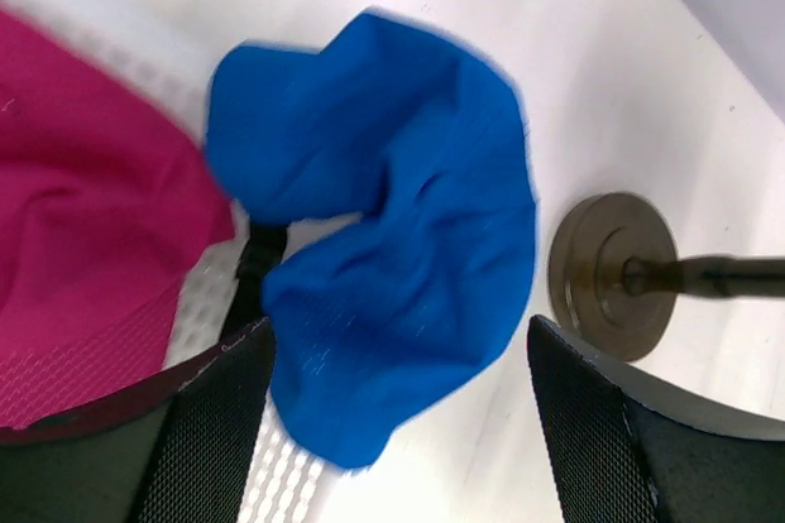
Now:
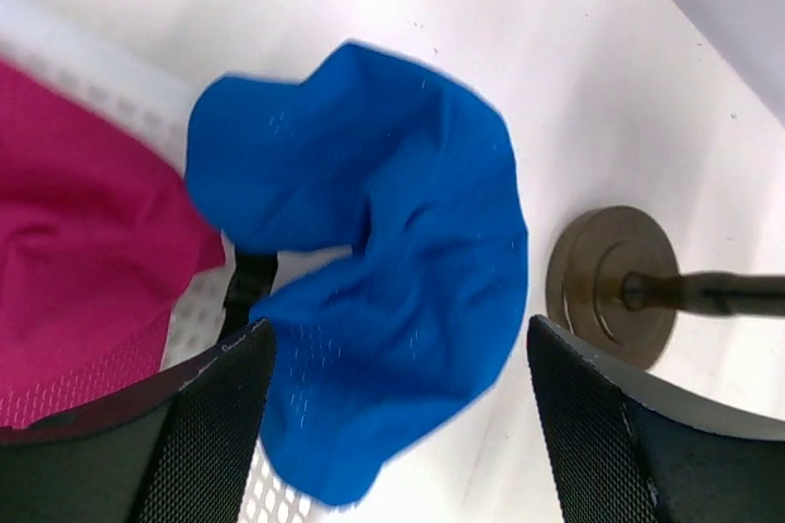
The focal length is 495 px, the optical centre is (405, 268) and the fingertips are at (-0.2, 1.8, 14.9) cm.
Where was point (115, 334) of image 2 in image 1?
[129, 301]
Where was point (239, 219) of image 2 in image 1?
[256, 185]
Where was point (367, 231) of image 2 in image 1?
[383, 197]
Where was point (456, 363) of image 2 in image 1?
[467, 330]
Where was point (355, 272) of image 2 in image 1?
[369, 239]
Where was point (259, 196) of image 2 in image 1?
[279, 161]
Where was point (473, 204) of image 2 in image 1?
[486, 173]
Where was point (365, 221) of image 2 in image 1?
[382, 187]
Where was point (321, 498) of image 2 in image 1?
[335, 461]
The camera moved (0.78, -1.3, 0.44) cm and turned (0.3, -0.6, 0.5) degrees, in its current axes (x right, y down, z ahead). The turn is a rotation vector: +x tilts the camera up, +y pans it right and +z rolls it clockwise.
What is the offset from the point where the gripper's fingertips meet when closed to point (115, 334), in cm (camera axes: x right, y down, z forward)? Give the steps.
Match in image 1: (129, 301)
Lens distortion: small
With the camera's turn undone = (129, 301) rotated by (-0.3, 0.6, -0.5) degrees = (136, 306)
Disparity in y = 306 − 334 = -28 px
Pixels from centre = 306 − 268 = 38 px
Depth = (focal length × move down − pixels from centre × move ahead) ÷ disparity = (495 × (-1.3) − 38 × 0.44) ÷ (-28) = (-643.5 − 16.72) ÷ (-28) = -660.22 ÷ (-28) = 23.6 cm
Right of the camera = (x − centre x) × depth ÷ focal length = (115 − 405) × 23.6 ÷ 495 = -13.8 cm
Down from the camera = (y − centre y) × depth ÷ focal length = (334 − 268) × 23.6 ÷ 495 = 3.1 cm
From the fingertips = (right, down, depth) − fingertips = (-13.8, 3.1, 23.6) − (-0.2, 1.8, 14.9) = (-13.6, 1.3, 8.7) cm
If I closed now, would that point be between the fingertips? no
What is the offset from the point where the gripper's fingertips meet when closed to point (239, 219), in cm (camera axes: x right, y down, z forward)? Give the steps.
Match in image 1: (256, 185)
Lens distortion: small
With the camera's turn undone = (256, 185) rotated by (-0.3, 0.6, -0.5) degrees = (261, 189)
Disparity in y = 189 − 219 = -30 px
Pixels from centre = 189 − 268 = -79 px
Depth = (focal length × move down − pixels from centre × move ahead) ÷ disparity = (495 × (-1.3) − (-79) × 0.44) ÷ (-30) = (-643.5 − (-34.76)) ÷ (-30) = -608.74 ÷ (-30) = 20.3 cm
Right of the camera = (x − centre x) × depth ÷ focal length = (239 − 405) × 20.3 ÷ 495 = -6.8 cm
Down from the camera = (y − centre y) × depth ÷ focal length = (219 − 268) × 20.3 ÷ 495 = -2.0 cm
From the fingertips = (right, down, depth) − fingertips = (-6.8, -2.0, 20.3) − (-0.2, 1.8, 14.9) = (-6.6, -3.8, 5.4) cm
If I closed now, would that point be between the fingertips? no
